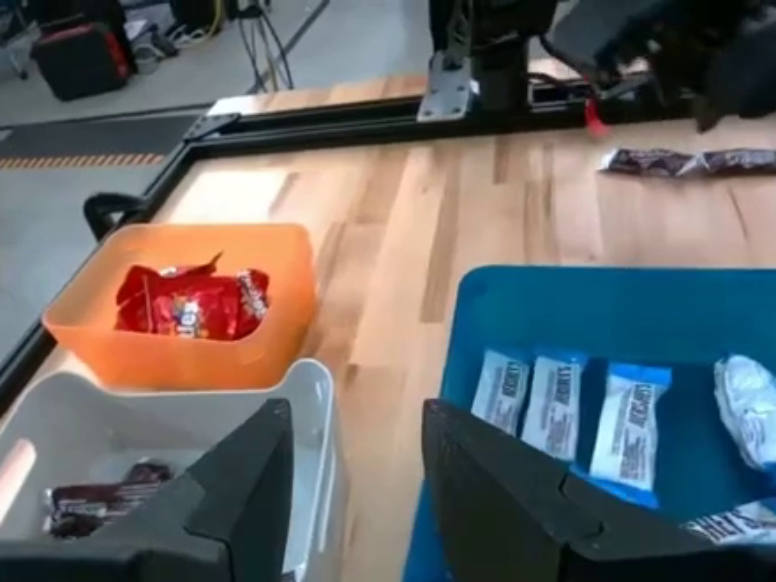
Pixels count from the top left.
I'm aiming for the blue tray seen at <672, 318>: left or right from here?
Right

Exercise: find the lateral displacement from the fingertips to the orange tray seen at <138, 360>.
Left: 12.9cm

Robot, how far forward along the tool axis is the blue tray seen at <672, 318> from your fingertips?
21.3cm

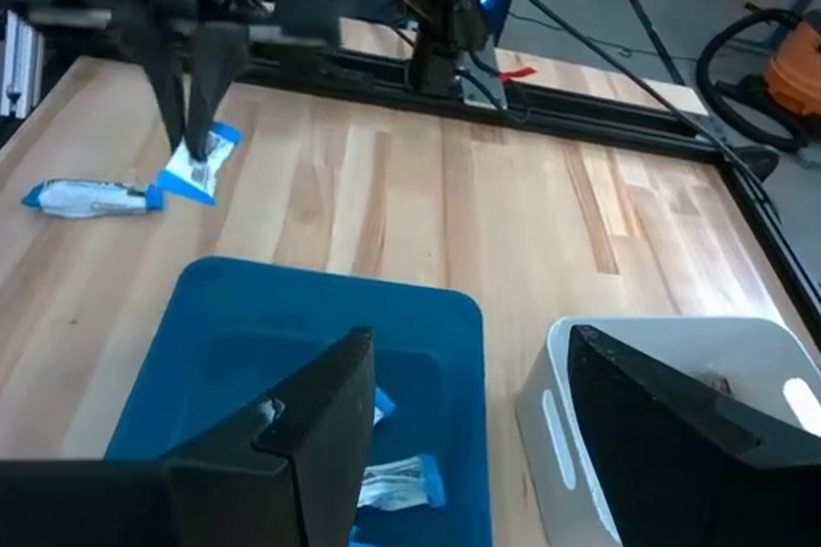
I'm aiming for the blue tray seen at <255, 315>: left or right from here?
Left

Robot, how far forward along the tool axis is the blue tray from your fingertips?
22.0cm

